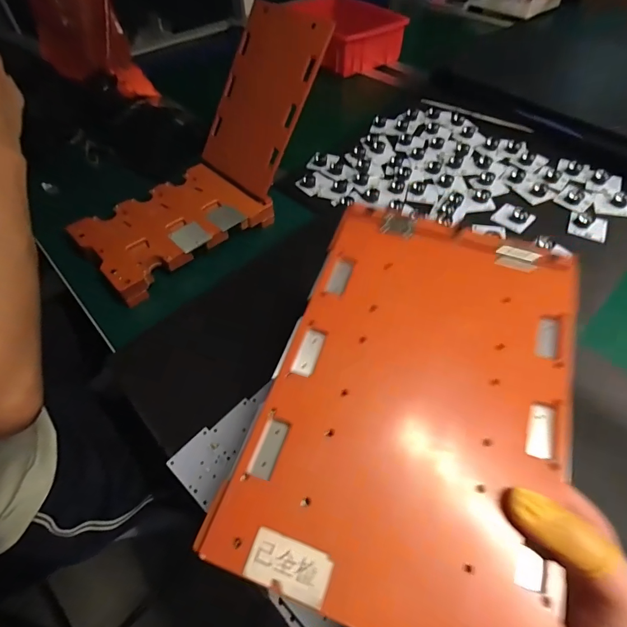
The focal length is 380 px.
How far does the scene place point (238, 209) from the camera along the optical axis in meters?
0.56

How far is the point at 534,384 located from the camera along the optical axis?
219mm

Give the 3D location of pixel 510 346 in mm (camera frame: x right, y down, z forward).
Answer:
(120, 20, 231)

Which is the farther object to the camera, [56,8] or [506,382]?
[56,8]

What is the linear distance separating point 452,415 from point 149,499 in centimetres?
42.4

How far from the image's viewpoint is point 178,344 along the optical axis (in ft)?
1.57

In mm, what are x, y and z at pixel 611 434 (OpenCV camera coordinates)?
(285, 116, 364)

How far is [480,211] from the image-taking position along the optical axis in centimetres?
56.6

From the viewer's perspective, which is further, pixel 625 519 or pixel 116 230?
pixel 116 230

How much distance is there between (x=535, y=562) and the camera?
0.585 feet

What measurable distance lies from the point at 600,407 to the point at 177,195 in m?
0.59

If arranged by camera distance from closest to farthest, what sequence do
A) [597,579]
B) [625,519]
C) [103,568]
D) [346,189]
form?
1. [597,579]
2. [625,519]
3. [346,189]
4. [103,568]

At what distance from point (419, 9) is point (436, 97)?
2.294 feet

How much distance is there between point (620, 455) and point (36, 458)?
590 millimetres

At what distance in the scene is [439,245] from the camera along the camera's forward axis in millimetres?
272

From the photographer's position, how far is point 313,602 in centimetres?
17.0

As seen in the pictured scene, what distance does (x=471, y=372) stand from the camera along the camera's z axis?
0.23m

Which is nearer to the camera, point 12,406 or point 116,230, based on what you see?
point 12,406

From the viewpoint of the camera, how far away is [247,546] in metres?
0.18

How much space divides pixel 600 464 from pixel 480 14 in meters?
1.34

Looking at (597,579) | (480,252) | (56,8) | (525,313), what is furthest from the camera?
(56,8)

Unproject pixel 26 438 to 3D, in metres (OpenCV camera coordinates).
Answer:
(-0.305, 0.133, 0.405)

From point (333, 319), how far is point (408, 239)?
87mm
